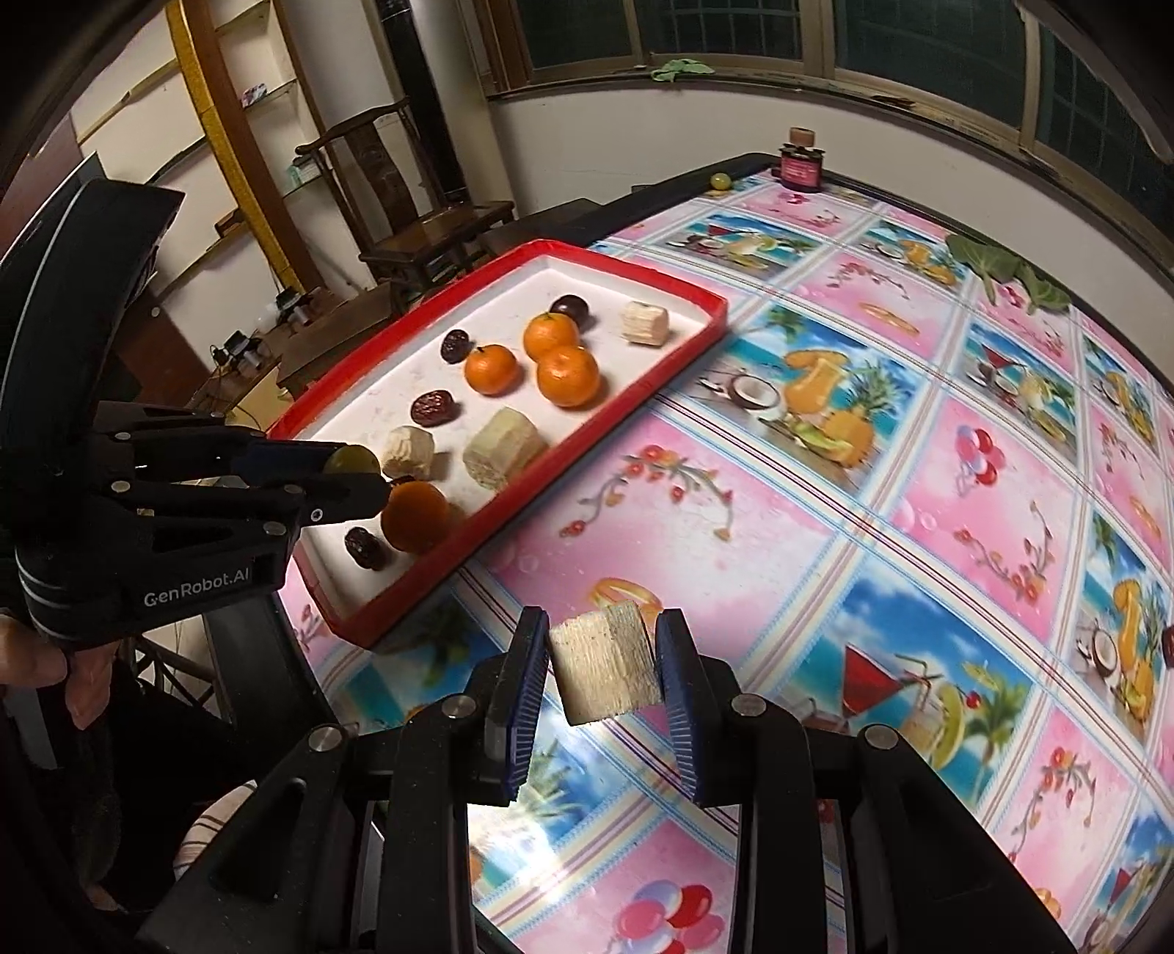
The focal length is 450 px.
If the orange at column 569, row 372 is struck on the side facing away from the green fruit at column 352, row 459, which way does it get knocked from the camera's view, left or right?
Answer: left
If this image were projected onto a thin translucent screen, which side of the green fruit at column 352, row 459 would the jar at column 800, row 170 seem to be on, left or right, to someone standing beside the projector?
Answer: right
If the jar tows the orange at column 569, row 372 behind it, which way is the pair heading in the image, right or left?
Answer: right
